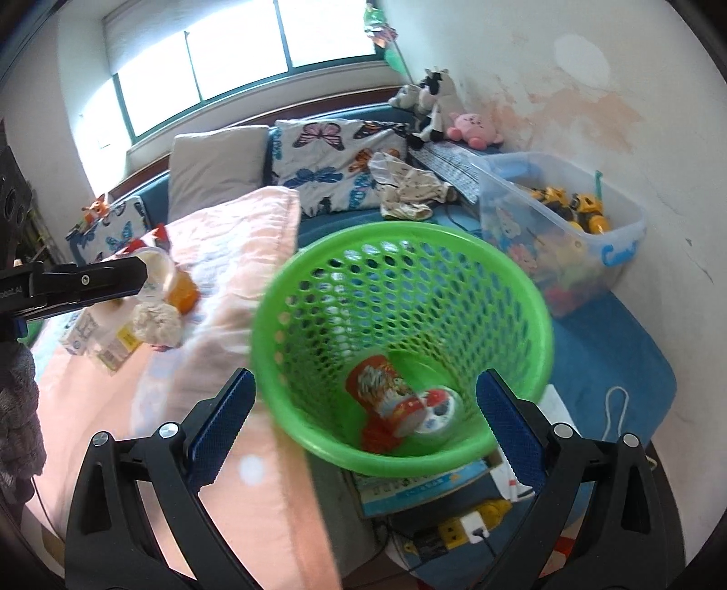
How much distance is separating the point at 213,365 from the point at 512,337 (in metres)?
0.297

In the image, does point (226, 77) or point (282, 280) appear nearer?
point (282, 280)

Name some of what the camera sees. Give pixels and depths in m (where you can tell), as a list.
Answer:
- red can [386, 400]
- carton [98, 343]
- small round tub [439, 411]
- crumpled wad [155, 322]: 0.237 m
- clear cup [157, 272]
- green basket [402, 350]

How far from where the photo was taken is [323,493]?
0.168 metres

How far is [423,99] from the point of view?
98.4 cm

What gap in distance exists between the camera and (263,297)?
0.254 meters

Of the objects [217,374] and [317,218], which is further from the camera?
[317,218]

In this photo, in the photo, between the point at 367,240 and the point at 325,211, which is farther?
the point at 325,211

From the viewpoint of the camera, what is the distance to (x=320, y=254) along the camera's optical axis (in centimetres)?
30.4

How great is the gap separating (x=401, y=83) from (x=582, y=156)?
4.858ft

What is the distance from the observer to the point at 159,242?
29.8 cm

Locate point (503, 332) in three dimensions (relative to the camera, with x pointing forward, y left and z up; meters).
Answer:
(0.283, -0.153, -0.045)

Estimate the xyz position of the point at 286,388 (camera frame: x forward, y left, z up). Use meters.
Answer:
(0.207, 0.063, -0.076)

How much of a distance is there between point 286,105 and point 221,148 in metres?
0.829

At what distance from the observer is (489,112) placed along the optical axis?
0.857m

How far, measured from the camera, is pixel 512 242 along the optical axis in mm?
616

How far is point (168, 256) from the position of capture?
0.888 ft

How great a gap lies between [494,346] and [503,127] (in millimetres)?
939
